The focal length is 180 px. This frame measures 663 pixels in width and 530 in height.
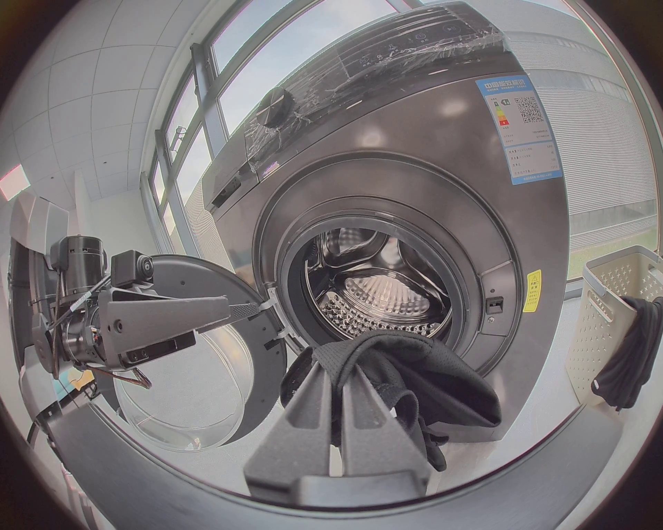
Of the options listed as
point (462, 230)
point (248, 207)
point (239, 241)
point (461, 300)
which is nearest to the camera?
point (462, 230)

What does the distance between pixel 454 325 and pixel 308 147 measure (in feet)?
0.999

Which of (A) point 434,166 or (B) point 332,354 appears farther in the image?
(A) point 434,166

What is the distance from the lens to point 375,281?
0.584 meters

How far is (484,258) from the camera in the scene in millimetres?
165

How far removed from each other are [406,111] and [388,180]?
0.077 m

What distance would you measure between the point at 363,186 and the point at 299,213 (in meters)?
0.106

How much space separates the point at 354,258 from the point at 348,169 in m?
0.404

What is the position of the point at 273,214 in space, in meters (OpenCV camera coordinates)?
(-0.097, -0.083, 0.283)

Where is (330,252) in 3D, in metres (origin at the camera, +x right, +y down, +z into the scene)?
(-0.007, -0.043, 0.636)

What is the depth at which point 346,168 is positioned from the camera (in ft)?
0.654

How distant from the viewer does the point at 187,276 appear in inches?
10.75

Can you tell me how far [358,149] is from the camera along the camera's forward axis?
0.180 m

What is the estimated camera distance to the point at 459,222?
0.547 ft

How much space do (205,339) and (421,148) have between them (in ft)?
1.335

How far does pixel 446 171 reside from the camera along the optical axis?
0.489 feet

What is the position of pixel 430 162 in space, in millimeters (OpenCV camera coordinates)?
(98, -104, 153)

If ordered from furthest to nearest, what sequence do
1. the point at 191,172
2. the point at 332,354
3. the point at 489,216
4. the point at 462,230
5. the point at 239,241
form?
1. the point at 191,172
2. the point at 239,241
3. the point at 462,230
4. the point at 489,216
5. the point at 332,354

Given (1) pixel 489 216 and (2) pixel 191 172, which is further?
(2) pixel 191 172

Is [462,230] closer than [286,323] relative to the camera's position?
Yes

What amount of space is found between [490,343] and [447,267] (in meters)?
0.138

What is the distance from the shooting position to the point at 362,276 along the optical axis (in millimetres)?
601

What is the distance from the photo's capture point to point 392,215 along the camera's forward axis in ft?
0.655
